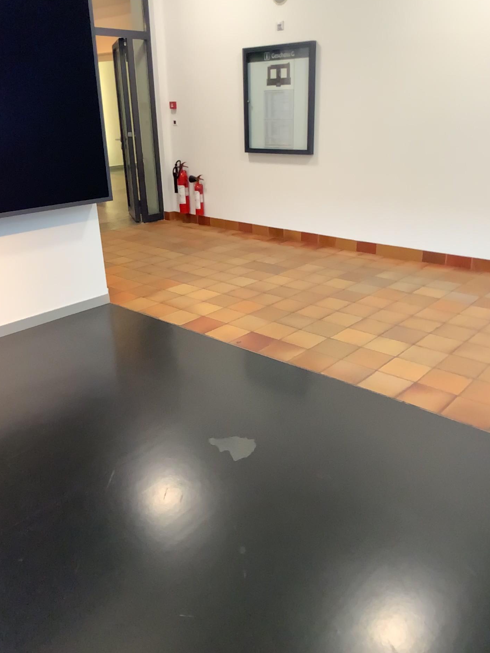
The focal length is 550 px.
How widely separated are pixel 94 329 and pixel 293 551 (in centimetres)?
251

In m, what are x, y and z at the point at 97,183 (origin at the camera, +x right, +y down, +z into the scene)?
(-1.08, -1.05, 4.03)

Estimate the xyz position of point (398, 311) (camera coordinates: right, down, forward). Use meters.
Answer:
(1.18, -0.12, 4.26)

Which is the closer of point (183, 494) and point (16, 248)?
point (183, 494)

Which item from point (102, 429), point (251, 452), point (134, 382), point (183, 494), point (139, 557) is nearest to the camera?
point (139, 557)

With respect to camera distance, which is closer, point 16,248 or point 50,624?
point 50,624

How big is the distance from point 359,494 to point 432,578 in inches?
18.3

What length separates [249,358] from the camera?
140 inches

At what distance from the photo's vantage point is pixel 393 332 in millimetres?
3894

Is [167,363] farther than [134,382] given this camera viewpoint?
Yes

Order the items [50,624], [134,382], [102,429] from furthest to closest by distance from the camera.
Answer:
[134,382] → [102,429] → [50,624]

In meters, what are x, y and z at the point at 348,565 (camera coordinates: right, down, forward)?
(0.36, 0.83, 1.95)

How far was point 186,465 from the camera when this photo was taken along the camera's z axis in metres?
2.50

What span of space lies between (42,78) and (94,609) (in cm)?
315

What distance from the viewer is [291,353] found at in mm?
3634

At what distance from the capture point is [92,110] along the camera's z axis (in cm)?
384

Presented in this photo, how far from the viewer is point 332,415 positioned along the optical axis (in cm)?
289

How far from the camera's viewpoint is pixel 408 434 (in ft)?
8.90

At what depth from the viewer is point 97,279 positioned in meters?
4.53

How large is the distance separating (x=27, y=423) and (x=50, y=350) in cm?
94

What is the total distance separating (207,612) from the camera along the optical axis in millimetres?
1784

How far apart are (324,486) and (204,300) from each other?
8.11 feet

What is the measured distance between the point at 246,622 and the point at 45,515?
94 centimetres
